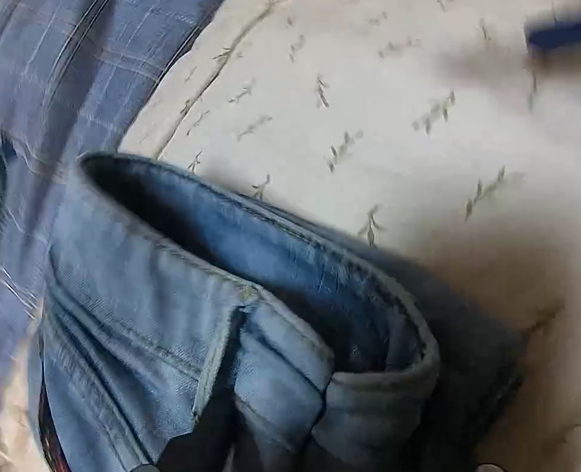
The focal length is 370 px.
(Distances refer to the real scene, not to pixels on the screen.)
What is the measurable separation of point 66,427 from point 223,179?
154mm

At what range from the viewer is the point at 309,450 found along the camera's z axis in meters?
0.088

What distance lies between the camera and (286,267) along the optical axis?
0.416 ft

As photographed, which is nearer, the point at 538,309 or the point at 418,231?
the point at 538,309

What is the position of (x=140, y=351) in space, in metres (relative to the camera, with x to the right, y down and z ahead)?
(-0.054, 0.038, 0.117)

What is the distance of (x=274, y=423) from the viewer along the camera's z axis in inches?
3.52

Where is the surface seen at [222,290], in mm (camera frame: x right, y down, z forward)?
(-20, 15, 104)

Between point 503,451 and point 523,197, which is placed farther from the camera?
point 523,197

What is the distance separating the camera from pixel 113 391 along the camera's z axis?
4.67 inches

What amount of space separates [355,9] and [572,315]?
242mm

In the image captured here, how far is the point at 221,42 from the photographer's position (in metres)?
0.316

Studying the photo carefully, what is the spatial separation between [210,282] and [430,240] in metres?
0.080

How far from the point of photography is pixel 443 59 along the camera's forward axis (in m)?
0.171

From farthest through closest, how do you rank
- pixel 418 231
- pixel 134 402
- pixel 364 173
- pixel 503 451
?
pixel 364 173
pixel 418 231
pixel 134 402
pixel 503 451

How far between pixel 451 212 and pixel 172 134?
0.238 m

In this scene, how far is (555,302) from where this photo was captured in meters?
0.100

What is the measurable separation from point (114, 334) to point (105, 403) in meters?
0.028

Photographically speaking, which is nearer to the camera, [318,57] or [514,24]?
[514,24]

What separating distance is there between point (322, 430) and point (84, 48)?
18.81 inches

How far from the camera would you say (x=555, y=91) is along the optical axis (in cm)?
13.2

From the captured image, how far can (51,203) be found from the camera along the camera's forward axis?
0.376 meters

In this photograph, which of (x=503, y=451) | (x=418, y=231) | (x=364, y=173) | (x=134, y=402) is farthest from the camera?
(x=364, y=173)

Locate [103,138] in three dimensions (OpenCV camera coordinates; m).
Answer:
(-0.215, -0.121, 0.379)
